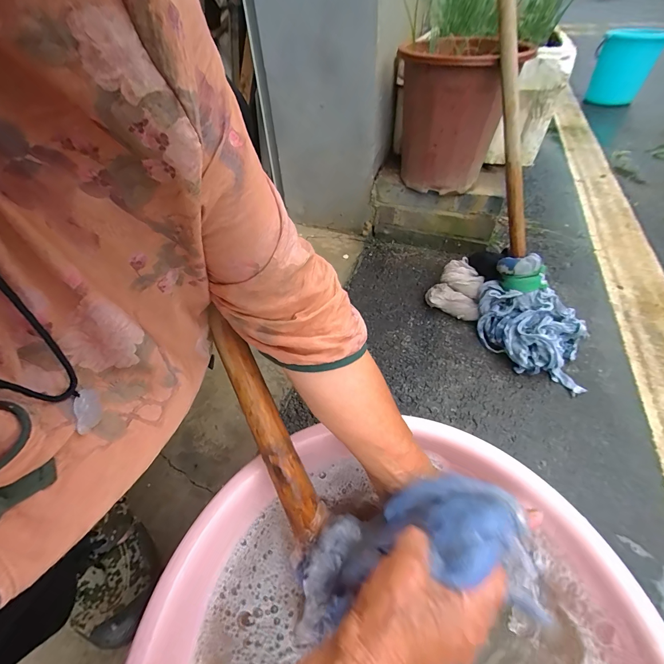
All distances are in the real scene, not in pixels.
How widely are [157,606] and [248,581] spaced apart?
0.308 ft

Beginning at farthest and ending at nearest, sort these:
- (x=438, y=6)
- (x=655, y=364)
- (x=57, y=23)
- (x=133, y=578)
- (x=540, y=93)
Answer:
1. (x=438, y=6)
2. (x=540, y=93)
3. (x=655, y=364)
4. (x=133, y=578)
5. (x=57, y=23)

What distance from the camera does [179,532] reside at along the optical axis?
1.524ft

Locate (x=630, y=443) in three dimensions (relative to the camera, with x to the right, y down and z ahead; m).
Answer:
(0.498, 0.186, 0.544)

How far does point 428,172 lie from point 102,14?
81.2 centimetres

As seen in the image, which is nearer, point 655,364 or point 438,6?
point 655,364

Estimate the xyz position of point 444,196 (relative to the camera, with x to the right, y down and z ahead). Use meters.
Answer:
(0.287, -0.347, 0.831)

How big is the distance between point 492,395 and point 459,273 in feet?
0.954

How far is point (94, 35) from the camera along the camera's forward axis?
0.124m

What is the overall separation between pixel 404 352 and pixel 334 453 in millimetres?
323

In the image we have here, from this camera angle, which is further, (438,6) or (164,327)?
(438,6)

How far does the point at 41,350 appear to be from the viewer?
18.3 cm

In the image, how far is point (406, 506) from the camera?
301 millimetres

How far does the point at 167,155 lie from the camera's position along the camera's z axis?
6.15 inches

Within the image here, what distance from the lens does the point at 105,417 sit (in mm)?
215

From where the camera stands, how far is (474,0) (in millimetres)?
851

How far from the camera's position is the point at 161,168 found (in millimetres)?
162

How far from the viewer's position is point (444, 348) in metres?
0.697

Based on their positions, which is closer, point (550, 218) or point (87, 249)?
point (87, 249)

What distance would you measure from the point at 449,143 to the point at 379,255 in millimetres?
315

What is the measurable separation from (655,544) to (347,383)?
513mm

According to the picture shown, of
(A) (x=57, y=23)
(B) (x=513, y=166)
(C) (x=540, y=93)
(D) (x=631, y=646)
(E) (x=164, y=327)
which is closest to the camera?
(A) (x=57, y=23)

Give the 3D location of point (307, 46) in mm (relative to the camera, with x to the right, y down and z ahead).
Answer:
(-55, -645, 737)
